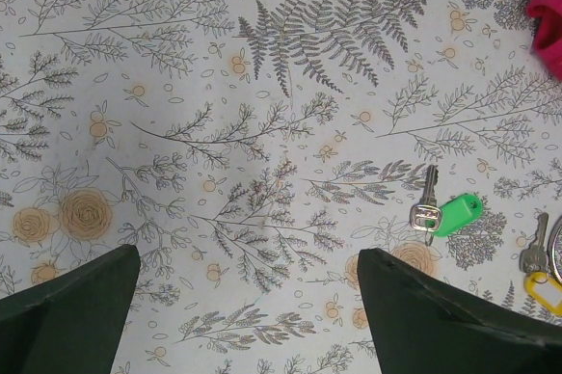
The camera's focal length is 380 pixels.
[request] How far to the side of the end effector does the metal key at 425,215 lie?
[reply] 14.1 cm right
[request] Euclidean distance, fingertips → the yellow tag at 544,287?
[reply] roughly 29.9 cm
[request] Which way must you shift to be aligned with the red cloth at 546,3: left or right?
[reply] right
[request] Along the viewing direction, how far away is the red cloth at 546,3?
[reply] roughly 28.4 cm
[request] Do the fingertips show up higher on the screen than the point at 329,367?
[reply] yes
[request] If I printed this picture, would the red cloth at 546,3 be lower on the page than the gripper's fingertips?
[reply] no
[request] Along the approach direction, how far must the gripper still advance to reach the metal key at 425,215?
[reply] roughly 10.7 cm
